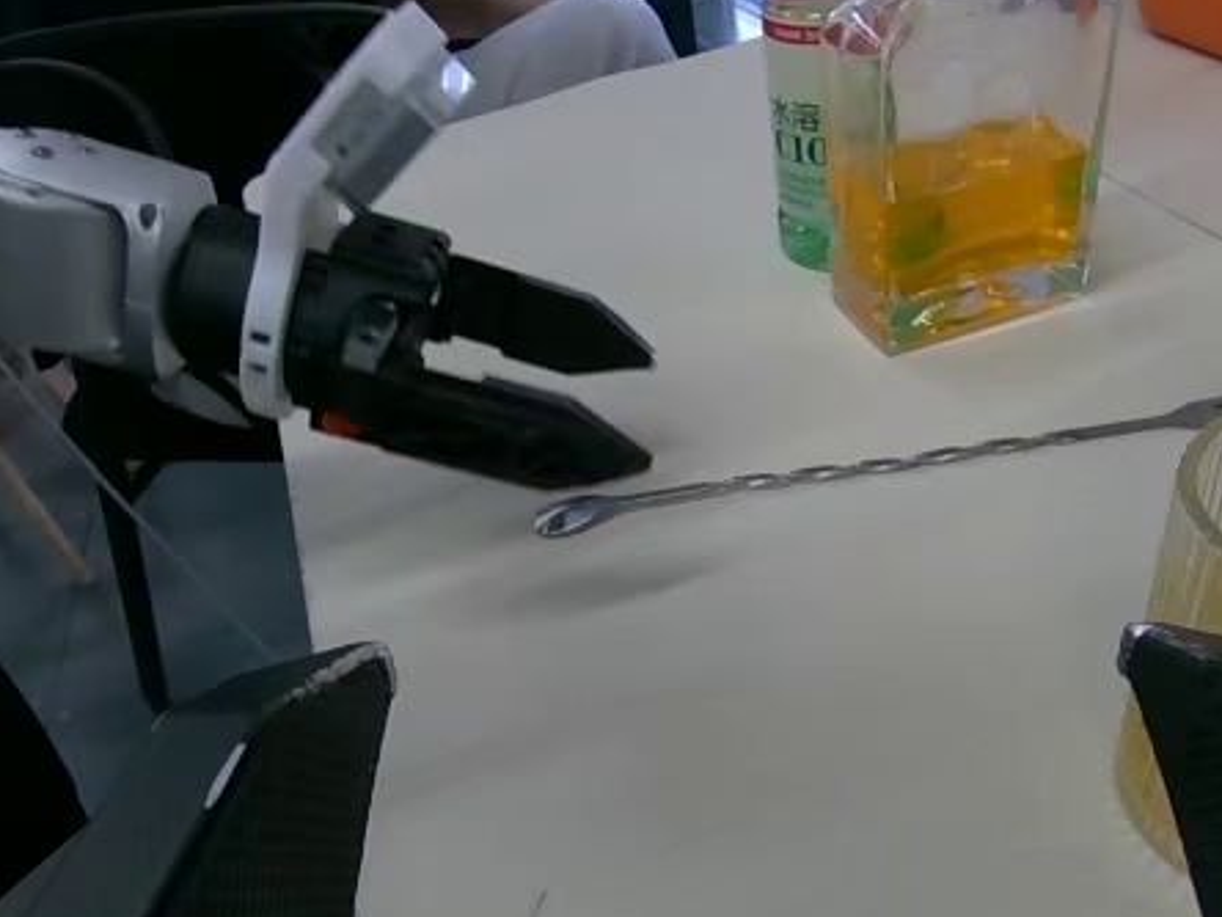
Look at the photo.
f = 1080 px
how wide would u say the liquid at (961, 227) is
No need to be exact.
about 94 millimeters

